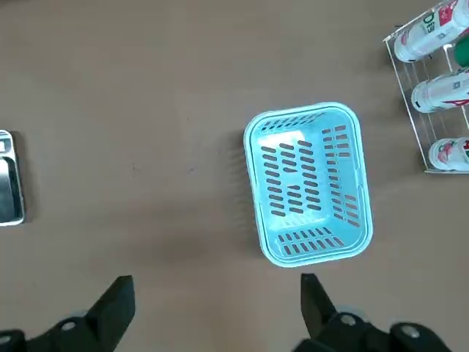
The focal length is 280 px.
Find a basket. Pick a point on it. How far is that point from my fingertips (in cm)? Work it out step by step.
Where the fingertips would meet: pixel (219, 276), depth ≈ 15.6 cm
Basket: pixel (249, 169), depth ≈ 48.6 cm
Forward = object depth − fingertip depth = 48.6 − 15.6 = 33.0 cm
Right of the fingertips ≈ 3.3 cm
Down from the fingertips ≈ -6.9 cm
Straight-line distance = √(forward² + right² + down²) = √(33.0² + 3.3² + (-6.9)²) = 33.9 cm
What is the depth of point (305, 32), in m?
0.619
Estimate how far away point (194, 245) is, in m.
0.646
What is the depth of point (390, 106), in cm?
63.6
